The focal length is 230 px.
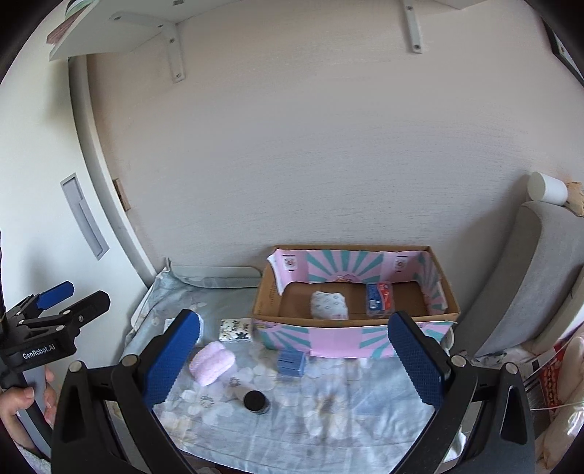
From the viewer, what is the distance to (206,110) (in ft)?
1.014

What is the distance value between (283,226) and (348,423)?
36.0cm

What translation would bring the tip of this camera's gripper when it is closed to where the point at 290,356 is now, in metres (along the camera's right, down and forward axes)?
(0.000, 0.144, 0.193)

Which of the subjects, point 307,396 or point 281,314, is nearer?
point 307,396

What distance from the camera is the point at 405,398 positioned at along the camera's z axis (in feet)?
0.796

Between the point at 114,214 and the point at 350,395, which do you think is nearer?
the point at 350,395

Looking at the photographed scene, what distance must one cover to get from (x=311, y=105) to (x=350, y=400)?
0.449 meters

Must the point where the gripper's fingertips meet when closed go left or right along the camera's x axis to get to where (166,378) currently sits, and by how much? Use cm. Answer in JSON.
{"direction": "left", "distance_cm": 4.9}

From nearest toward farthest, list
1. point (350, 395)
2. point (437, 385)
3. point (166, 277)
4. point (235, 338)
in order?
point (437, 385), point (350, 395), point (235, 338), point (166, 277)

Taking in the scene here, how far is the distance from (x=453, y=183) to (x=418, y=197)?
8.3 cm

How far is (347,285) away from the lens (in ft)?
1.473

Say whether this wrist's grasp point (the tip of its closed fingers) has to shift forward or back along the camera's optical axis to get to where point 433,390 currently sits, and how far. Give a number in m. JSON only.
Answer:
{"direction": "back", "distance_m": 0.075}

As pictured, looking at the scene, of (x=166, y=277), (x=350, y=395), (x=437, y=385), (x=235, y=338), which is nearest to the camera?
(x=437, y=385)

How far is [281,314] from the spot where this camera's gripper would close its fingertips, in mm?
297

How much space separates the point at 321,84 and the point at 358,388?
0.465 meters

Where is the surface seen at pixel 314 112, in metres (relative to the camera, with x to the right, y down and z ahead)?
(0.037, -0.199, 0.302)

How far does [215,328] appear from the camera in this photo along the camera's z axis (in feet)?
1.337

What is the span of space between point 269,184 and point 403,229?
0.275 meters

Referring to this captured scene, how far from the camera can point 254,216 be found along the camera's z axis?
41.9 cm

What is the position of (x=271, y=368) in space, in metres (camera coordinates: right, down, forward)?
(-0.029, 0.207, 0.324)

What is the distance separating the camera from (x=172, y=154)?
356 millimetres

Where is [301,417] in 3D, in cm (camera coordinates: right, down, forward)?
(1.7, 25.5, 25.1)

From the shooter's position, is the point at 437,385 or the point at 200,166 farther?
the point at 200,166

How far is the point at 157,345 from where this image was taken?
71 mm

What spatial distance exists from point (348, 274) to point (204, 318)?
1.033 feet

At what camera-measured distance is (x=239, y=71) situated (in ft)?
0.895

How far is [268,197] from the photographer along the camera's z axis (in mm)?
394
